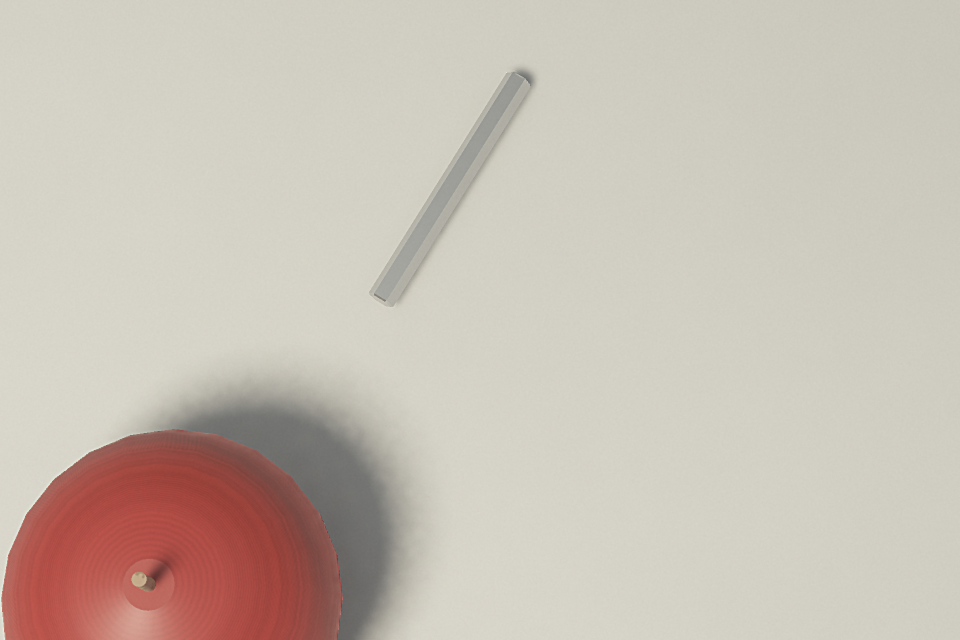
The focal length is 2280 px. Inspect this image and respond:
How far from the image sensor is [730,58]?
468mm

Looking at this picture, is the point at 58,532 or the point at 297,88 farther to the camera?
the point at 297,88

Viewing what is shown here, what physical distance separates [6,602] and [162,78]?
120 millimetres

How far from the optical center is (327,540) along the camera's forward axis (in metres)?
0.42

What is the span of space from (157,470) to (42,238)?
8.2cm

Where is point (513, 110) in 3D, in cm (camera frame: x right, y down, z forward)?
(0.7, -4.3, 46.3)

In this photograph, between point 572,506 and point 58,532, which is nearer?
point 58,532

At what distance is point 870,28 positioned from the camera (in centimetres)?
46.9

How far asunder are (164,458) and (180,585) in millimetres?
25

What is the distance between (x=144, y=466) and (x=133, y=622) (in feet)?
0.09

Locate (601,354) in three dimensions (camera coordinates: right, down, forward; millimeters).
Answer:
(24, 7, 456)

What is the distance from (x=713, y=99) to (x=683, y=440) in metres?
0.07

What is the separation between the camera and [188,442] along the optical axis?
0.41 meters

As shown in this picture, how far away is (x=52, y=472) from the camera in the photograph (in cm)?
45.3

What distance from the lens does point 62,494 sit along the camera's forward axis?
1.326ft

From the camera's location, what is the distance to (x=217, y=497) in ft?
1.31

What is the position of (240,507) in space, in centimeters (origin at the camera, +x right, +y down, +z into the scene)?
(-4.2, 3.3, 39.9)

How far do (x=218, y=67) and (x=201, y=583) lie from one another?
12.5cm

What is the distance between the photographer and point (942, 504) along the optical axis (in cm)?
44.9

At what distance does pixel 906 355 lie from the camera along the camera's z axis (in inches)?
17.91

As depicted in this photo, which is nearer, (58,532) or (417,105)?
(58,532)
